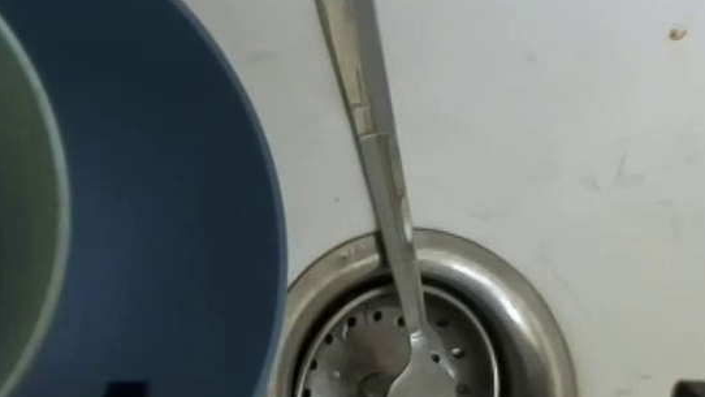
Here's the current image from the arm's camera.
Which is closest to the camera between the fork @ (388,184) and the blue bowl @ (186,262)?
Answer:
The blue bowl.
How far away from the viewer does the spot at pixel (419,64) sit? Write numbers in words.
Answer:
Thirty-three centimetres.
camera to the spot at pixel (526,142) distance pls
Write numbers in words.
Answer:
Thirty-four centimetres.
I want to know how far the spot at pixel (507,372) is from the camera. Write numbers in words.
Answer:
Thirty-three centimetres.
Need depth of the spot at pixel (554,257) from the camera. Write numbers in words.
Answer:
Thirty-four centimetres.
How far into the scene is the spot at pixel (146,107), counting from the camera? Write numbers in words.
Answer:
Twenty-five centimetres.
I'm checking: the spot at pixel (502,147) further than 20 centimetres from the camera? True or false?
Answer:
True.
